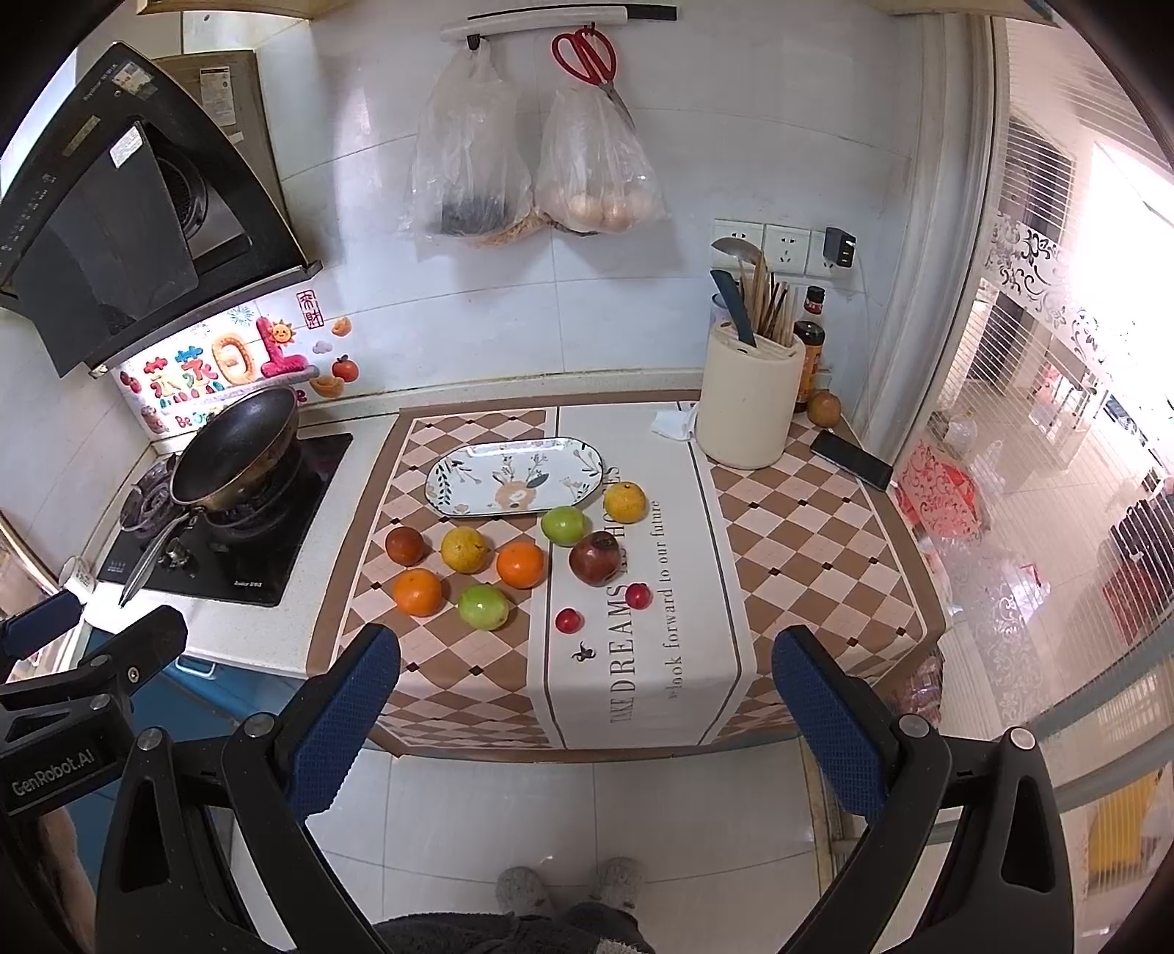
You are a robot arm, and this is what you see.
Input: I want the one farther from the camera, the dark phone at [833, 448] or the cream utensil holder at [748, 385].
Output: The dark phone
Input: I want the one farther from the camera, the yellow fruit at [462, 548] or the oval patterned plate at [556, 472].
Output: The oval patterned plate
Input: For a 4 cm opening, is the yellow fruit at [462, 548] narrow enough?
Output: No
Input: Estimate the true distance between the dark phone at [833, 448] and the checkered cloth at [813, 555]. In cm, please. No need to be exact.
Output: Approx. 24 cm
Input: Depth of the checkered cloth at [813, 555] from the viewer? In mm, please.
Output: Approx. 578 mm
